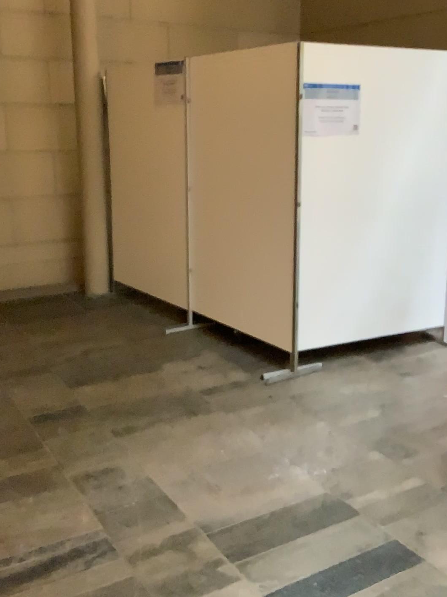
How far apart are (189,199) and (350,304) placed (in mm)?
1408

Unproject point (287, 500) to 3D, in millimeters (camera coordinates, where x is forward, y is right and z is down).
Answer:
(2787, 260, 815)

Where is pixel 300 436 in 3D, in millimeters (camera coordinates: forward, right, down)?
(3332, 374, 673)

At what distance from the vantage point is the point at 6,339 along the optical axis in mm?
4748

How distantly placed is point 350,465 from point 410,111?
2.27m

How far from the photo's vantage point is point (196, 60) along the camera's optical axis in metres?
4.53

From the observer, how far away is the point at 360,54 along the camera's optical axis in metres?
3.89

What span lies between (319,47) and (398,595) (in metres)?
2.88

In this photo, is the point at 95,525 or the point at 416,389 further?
the point at 416,389

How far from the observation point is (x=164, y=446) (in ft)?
10.6

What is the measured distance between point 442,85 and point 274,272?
1.61 meters

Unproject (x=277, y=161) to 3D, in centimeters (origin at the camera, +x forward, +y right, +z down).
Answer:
(395, 32, -80)

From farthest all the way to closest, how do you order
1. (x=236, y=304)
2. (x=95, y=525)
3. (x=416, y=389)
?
1. (x=236, y=304)
2. (x=416, y=389)
3. (x=95, y=525)

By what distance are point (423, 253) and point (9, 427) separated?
2.73m

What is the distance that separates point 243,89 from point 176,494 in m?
2.49

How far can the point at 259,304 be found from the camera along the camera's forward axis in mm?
4301

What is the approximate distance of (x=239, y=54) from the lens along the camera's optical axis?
4089 millimetres

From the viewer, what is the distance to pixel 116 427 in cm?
344

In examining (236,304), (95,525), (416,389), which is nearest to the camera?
(95,525)

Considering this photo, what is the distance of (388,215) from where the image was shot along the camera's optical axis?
424 cm

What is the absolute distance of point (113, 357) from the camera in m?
4.42
